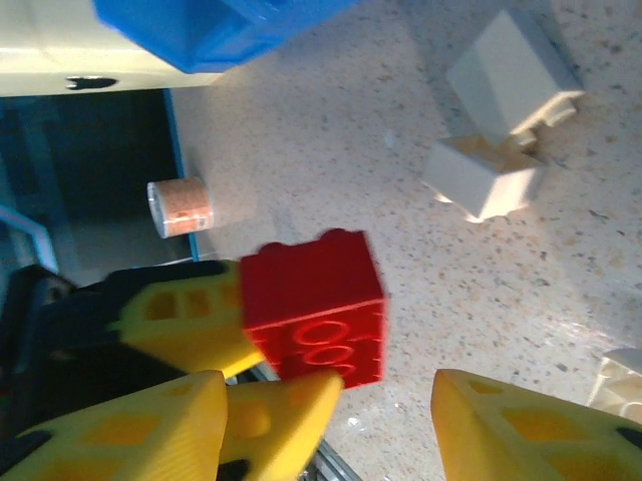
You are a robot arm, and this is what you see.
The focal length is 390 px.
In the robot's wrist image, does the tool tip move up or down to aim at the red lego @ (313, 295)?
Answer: up
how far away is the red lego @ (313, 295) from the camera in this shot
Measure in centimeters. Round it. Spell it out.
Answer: eight centimetres
